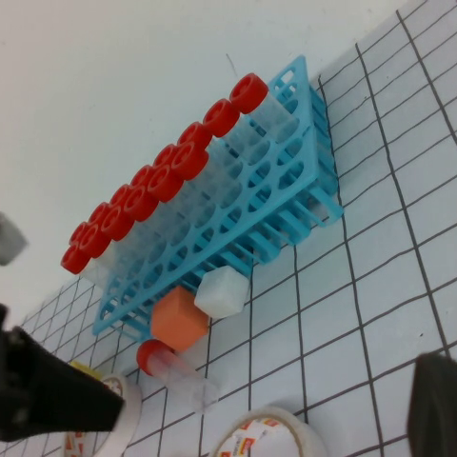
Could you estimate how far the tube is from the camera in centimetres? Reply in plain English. From where the picture was taken, the tube is about 41.9cm away.
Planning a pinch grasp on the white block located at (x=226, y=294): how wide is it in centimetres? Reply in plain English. The real width of the white block located at (x=226, y=294) is roughly 3.8cm.
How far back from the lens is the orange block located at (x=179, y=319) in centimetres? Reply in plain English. The picture puts the orange block located at (x=179, y=319) at a depth of 44.1cm.
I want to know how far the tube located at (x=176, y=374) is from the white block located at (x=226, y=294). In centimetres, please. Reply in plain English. A straight line from the tube to the white block located at (x=226, y=294) would be 6.8cm long.
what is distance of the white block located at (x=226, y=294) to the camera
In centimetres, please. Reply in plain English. Looking through the camera, the white block located at (x=226, y=294) is about 42.8cm away.
